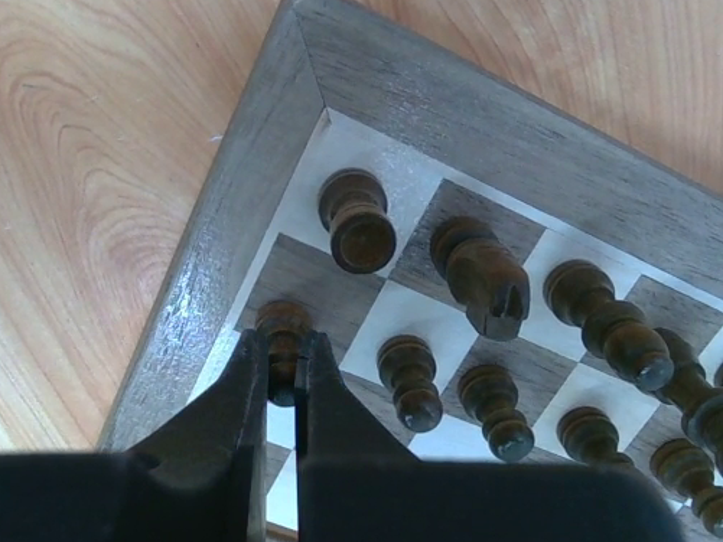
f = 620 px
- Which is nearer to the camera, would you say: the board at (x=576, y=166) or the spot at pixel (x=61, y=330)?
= board at (x=576, y=166)
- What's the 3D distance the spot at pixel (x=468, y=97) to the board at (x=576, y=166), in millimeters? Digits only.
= 33
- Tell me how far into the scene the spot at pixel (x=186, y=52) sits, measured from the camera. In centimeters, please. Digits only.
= 15.9
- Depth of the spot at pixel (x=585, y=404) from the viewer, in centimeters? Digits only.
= 18.5
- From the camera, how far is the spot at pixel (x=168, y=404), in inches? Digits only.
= 6.7
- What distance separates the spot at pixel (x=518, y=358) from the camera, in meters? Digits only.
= 0.176
